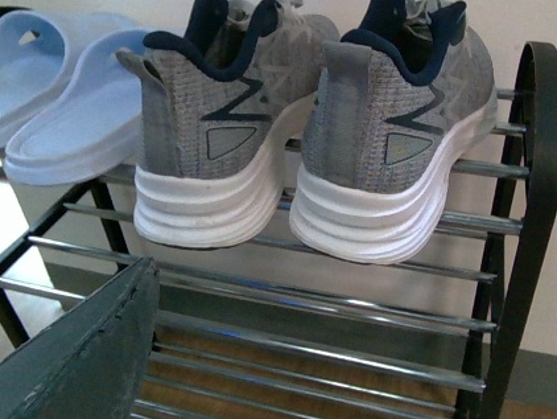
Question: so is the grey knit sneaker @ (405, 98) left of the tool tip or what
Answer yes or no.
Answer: no

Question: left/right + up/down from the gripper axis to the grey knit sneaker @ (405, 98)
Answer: right by 0.027 metres, then down by 0.035 metres

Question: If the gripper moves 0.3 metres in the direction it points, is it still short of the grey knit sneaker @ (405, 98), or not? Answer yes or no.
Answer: no

